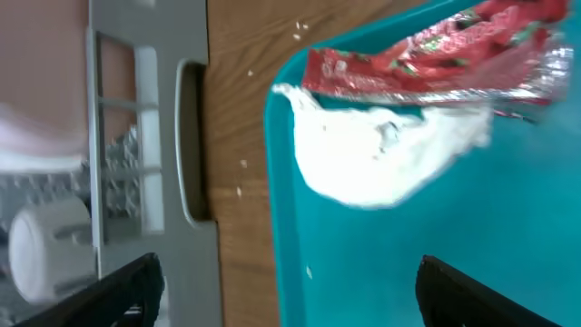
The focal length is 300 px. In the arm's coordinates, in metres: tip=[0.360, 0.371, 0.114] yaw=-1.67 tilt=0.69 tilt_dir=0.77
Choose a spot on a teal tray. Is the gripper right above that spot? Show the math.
Teal tray: at (491, 218)
Spot straight below the gripper: (384, 214)
Error right in the image ≈ 0.059 m
Error up in the image ≈ 0.004 m
Image right, in the arm's axes = (cos(yaw), sin(yaw)) = (cos(-1.67), sin(-1.67)) = (-0.099, -0.995)
Image up, in the arm's axes = (-sin(yaw), cos(yaw)) = (0.995, -0.099)
Move = error right · image right + error up · image up = 0.059 · (-0.099, -0.995) + 0.004 · (0.995, -0.099) = (-0.002, -0.059) m
New position = tip + move = (0.360, 0.371) + (-0.002, -0.059) = (0.358, 0.312) m
Length of the move = √((-0.002)² + (-0.059)²) = 0.059 m
Lined up (within 0.02 m)? 0.059 ≥ 0.02, so no
